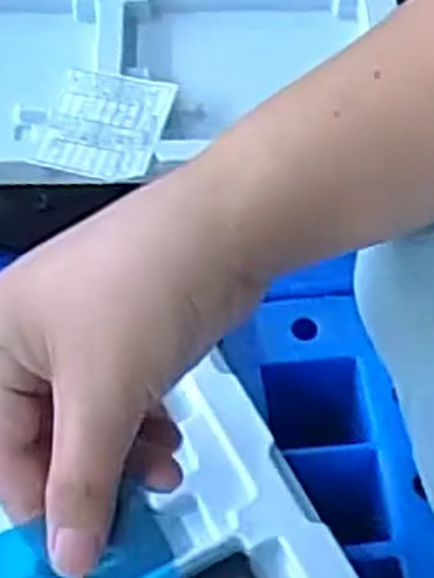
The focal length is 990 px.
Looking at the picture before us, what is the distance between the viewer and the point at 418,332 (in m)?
0.335

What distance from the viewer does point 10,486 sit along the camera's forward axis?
0.988 ft

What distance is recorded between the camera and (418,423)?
341 millimetres

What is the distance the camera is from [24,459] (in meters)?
0.303

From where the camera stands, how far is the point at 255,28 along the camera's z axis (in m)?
0.483

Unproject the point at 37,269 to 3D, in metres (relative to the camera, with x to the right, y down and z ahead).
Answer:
(-0.052, -0.006, 0.290)

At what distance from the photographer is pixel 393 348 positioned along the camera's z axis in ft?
1.126

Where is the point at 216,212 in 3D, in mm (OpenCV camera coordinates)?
(0, -21, 273)

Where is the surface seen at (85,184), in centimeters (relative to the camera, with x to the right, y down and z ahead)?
(-5.6, -4.5, 42.4)

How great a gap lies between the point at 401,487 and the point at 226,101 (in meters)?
0.186

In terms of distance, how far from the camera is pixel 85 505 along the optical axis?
0.297m

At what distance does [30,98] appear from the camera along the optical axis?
441mm

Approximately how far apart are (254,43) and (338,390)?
0.577 feet

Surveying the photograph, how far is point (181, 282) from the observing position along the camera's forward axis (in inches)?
10.90

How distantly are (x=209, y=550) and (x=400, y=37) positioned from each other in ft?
0.645

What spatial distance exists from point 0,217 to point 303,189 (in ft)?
0.640
